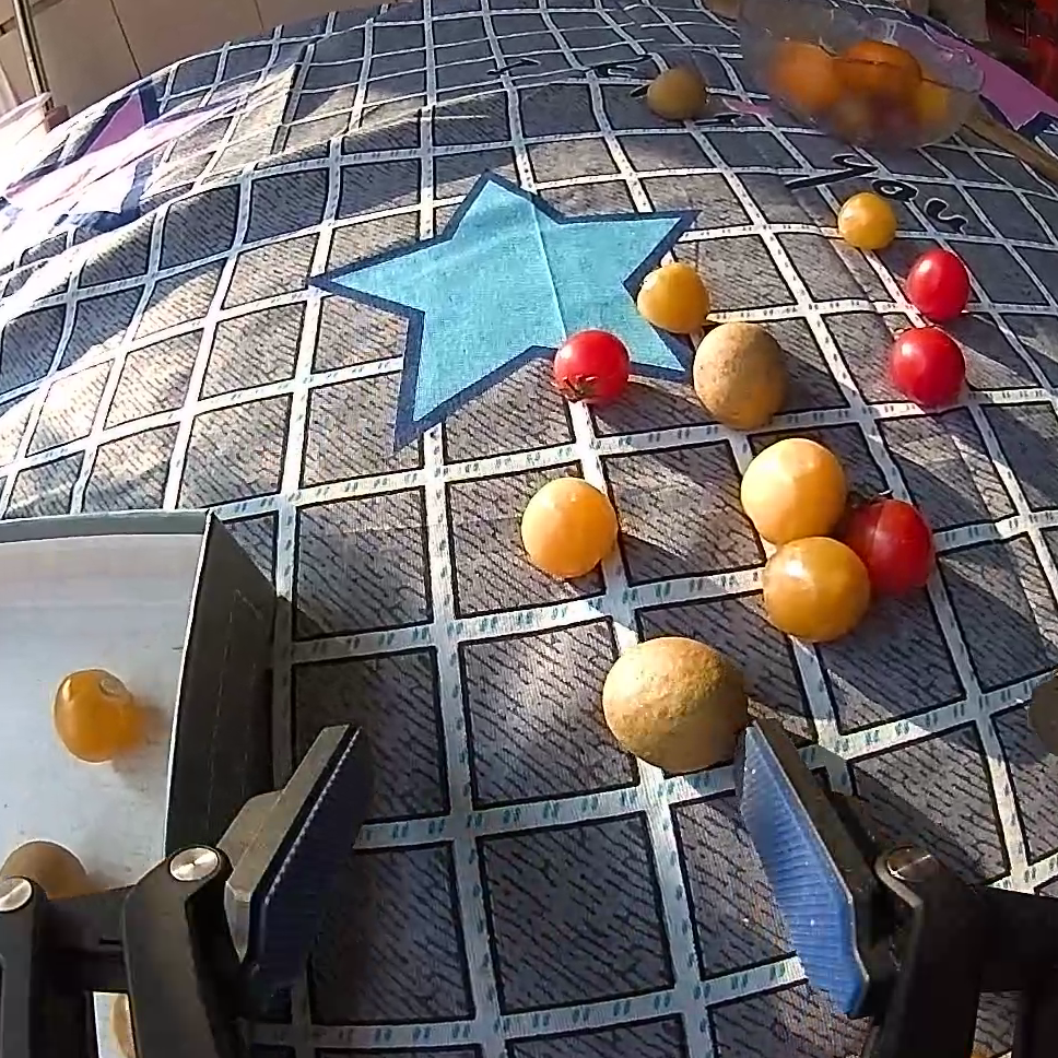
Q: If the cloth at pixel (555, 1013) stays put, does the glossy red cherry tomato at pixel (591, 367) need a nudge closer to the camera or farther from the camera to meet it?
A: closer
Q: if the fingers only open to 0.89cm, is the glossy red cherry tomato at pixel (591, 367) narrow enough for them? True or false?
A: false
Q: Using the glossy red cherry tomato at pixel (591, 367) as the anchor, which vertical direction in the image is the round brown fruit at pixel (670, 693)? Answer up or down.
A: down
Q: Tell me whether the cloth at pixel (555, 1013) needs to go down or up in the image to reach the glossy red cherry tomato at pixel (591, 367).
A: up
